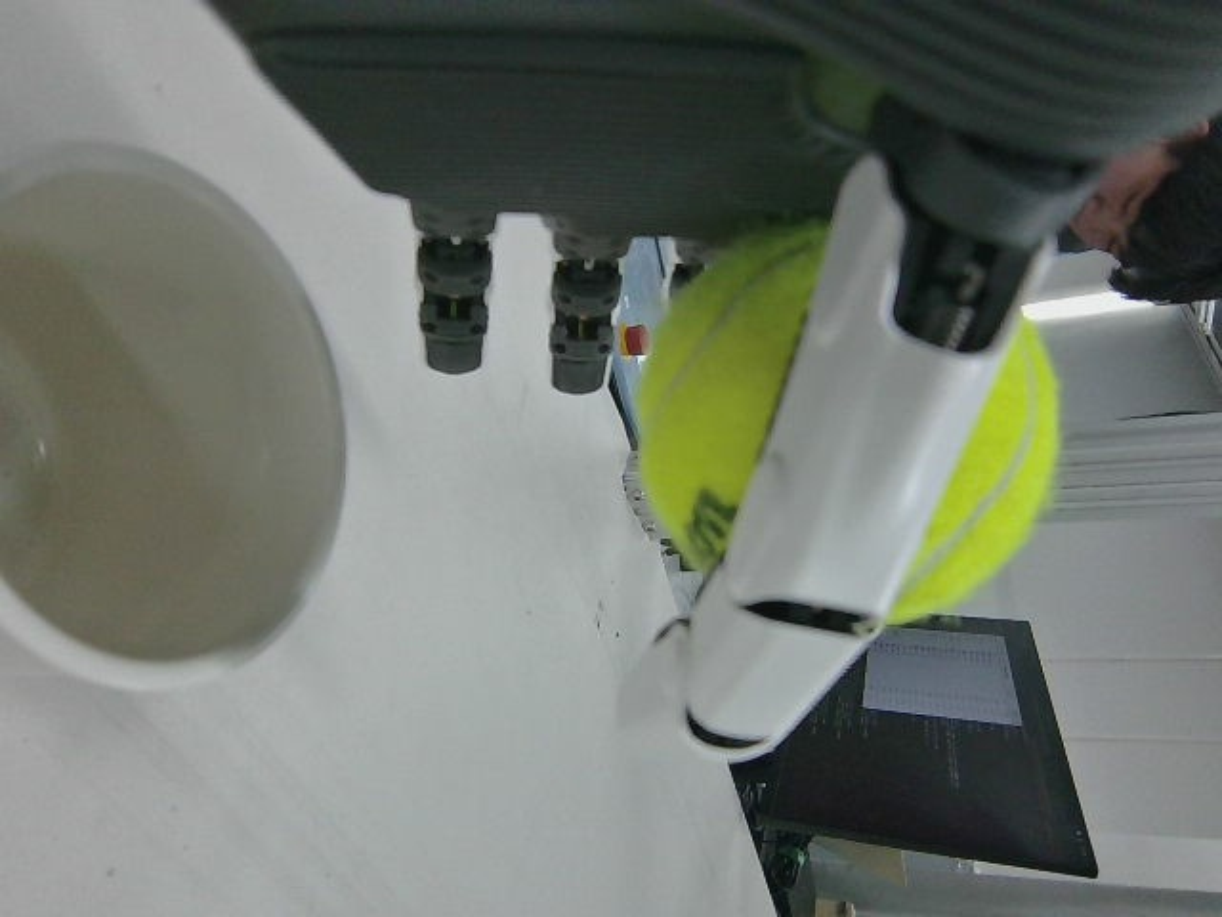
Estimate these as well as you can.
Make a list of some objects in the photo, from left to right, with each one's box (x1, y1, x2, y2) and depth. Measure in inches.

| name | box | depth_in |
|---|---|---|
| white cup | [0, 145, 344, 690] | 8.4 |
| black computer monitor | [737, 617, 1098, 877] | 40.3 |

